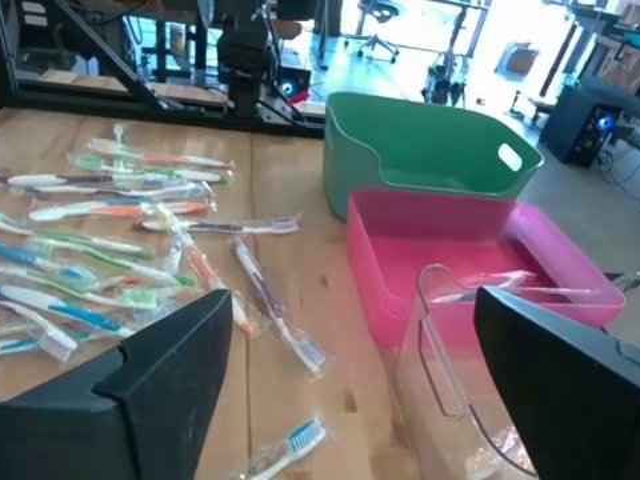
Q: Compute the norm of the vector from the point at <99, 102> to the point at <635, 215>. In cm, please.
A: I get 314.7 centimeters.
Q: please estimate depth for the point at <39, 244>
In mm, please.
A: Looks like 424 millimeters.
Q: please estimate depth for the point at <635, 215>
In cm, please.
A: I'd say 275.5 centimeters.
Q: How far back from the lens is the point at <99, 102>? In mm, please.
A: About 695 millimeters.
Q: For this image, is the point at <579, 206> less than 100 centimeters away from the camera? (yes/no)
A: No
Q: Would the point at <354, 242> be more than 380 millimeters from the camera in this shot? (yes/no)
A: Yes
